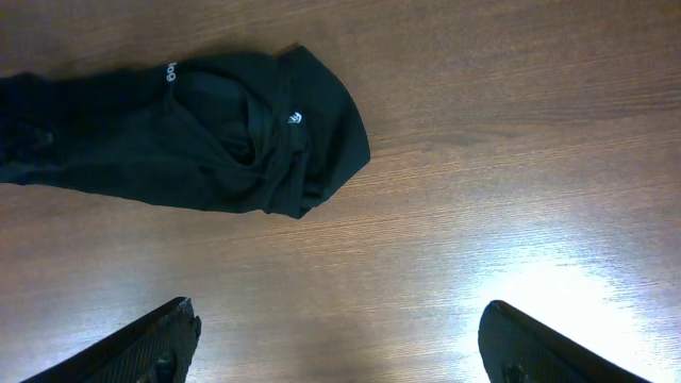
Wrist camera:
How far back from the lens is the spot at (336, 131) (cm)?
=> The spot at (336, 131) sits about 38.1 centimetres away.
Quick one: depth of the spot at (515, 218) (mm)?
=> Looks like 390 millimetres.
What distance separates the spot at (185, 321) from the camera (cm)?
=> That's 9.0 centimetres.
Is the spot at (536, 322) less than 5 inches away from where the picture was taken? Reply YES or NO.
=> YES
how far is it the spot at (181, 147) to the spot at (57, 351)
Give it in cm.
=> They're about 34.8 centimetres apart.
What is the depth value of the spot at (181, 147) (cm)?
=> Somewhere near 38.3 centimetres.
